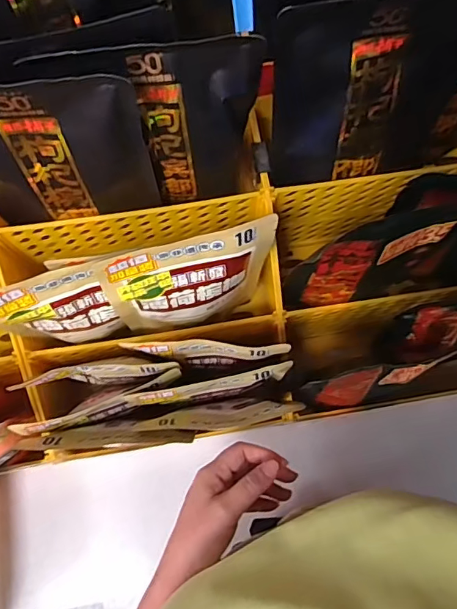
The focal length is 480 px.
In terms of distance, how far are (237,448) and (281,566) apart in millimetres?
146

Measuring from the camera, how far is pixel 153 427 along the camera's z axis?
1.354 ft

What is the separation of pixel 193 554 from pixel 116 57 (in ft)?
1.21

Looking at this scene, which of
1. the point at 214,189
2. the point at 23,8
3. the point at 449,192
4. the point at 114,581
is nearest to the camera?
the point at 23,8

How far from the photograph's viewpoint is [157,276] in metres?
0.40

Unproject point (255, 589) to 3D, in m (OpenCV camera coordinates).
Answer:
(0.016, 0.175, 0.295)

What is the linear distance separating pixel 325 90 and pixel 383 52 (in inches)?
1.91

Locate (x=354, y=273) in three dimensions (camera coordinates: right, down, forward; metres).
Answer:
(0.111, -0.028, 0.424)

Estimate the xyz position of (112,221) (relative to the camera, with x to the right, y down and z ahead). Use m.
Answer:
(-0.106, -0.076, 0.440)

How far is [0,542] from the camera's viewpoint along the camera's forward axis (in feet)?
1.86

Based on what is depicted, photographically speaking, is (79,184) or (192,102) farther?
(79,184)

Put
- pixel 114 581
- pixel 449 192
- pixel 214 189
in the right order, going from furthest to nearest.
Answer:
pixel 114 581
pixel 214 189
pixel 449 192

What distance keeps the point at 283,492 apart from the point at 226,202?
0.28 meters

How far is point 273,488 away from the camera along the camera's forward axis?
0.45 meters

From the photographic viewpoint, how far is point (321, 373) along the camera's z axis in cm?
61.5

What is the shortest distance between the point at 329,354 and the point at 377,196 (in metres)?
0.22

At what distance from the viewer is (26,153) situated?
1.169ft

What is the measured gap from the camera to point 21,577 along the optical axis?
1.848ft

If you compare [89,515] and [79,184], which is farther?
[89,515]

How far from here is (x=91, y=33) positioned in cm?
34.1

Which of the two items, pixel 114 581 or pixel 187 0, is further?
pixel 114 581

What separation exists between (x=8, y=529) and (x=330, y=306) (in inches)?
17.94

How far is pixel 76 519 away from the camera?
58.2cm
